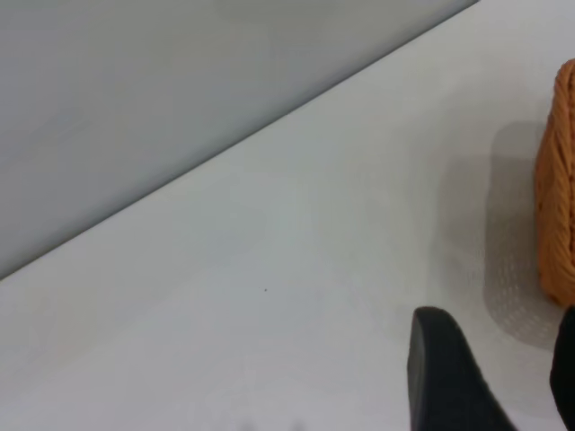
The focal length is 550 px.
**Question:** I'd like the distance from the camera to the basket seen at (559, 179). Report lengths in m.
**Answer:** 0.372 meters.

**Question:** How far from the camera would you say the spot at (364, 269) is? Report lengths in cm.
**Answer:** It's roughly 42.1 centimeters from the lens.

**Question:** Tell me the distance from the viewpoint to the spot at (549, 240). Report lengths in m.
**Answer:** Around 0.372 meters.

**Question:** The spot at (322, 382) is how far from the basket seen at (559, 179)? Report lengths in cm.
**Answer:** They're about 21.1 centimeters apart.

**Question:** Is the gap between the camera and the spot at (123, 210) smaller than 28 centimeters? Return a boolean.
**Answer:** false

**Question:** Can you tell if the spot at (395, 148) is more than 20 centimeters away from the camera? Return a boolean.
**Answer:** true

